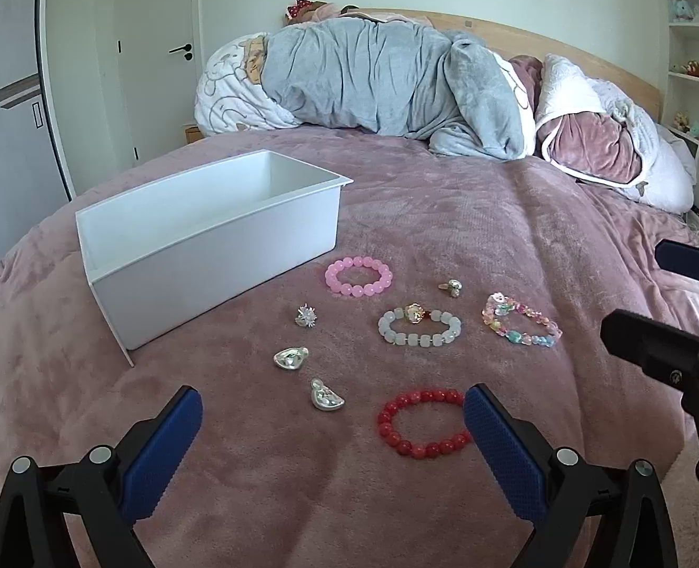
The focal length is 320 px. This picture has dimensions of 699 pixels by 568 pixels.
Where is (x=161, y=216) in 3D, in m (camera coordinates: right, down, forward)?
(-0.244, -0.091, 0.366)

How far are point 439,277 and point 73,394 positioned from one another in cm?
39.2

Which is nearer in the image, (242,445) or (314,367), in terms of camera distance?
(242,445)

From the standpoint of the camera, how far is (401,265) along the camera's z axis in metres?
0.371

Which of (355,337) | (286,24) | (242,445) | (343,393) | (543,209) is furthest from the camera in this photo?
(286,24)

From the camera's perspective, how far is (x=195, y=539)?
137 millimetres

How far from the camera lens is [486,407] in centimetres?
9.5

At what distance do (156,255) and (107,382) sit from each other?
127mm

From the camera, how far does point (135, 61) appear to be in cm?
153.1

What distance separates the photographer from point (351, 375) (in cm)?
25.0

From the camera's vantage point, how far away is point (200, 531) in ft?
0.467

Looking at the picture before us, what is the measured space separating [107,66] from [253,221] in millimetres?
2617

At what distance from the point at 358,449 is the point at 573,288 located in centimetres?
30.6

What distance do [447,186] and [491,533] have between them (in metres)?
0.552

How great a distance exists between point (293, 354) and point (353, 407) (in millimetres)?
68

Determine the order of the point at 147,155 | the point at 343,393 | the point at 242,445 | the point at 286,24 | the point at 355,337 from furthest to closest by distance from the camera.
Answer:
1. the point at 147,155
2. the point at 286,24
3. the point at 355,337
4. the point at 343,393
5. the point at 242,445

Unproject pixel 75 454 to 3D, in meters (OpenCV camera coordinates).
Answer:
(-0.217, 0.134, 0.160)

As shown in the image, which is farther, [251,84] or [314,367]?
[251,84]

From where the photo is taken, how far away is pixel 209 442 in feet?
0.636

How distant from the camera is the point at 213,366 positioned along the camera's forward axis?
0.246 meters

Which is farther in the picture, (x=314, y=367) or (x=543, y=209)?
(x=543, y=209)

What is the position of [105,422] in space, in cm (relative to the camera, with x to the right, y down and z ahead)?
(-19.7, 11.1, 18.8)

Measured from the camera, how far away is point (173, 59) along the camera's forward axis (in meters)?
1.499
